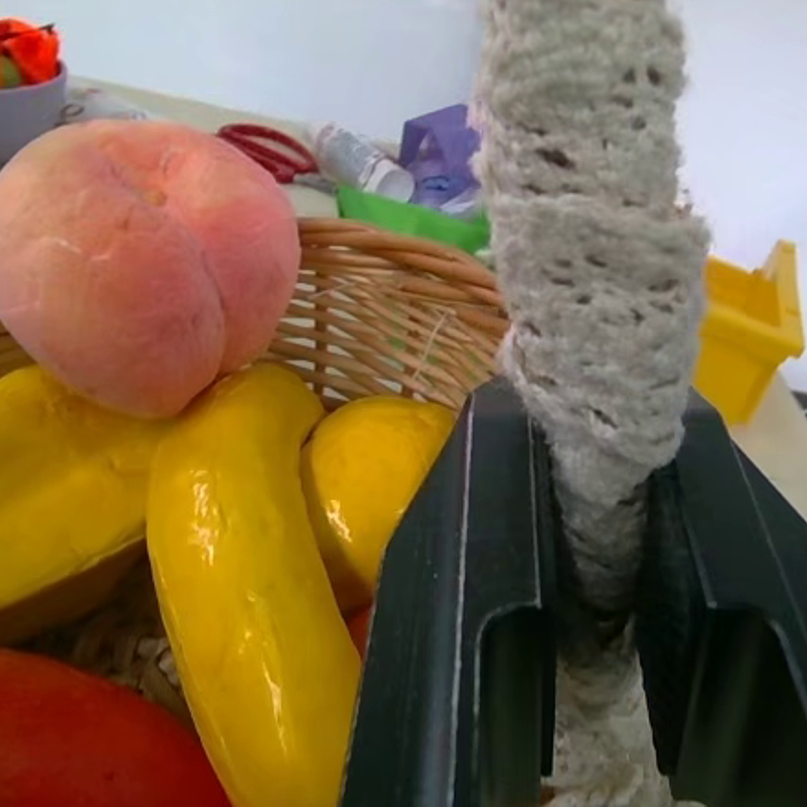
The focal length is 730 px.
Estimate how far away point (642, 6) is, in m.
0.060
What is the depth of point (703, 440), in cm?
6.8
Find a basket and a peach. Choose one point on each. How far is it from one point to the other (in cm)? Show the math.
Basket: at (394, 311), depth ≈ 23.4 cm
Peach: at (136, 245), depth ≈ 16.1 cm
Difference across the image ≈ 4.8 cm
Depth difference = 23.4 − 16.1 = 7.3 cm
Distance = √(difference across the image² + depth difference²) = √(4.8² + 7.3²) = 8.7 cm
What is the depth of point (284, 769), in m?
0.127
